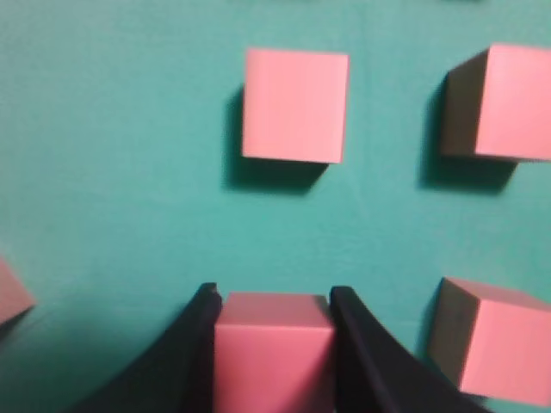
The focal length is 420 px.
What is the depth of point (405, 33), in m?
0.17
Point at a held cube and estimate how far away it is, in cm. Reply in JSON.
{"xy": [273, 351], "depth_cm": 10.2}
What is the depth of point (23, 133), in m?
0.17
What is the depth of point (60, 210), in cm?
17.7
